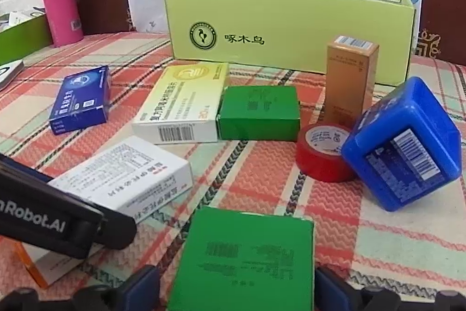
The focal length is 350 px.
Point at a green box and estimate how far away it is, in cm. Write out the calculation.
Position in the image: (247, 272)
Endpoints: (176, 268), (313, 284)
Size in the image = √((313 − 176)² + (284 − 268)²) = 138 px
Real size ≈ 5.3 cm
Distance = focal length × real size / size in the image = 350 × 5.3 / 138 = 13.4 cm
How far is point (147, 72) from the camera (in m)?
0.38
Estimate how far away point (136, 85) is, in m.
0.35
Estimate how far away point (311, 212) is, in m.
0.20
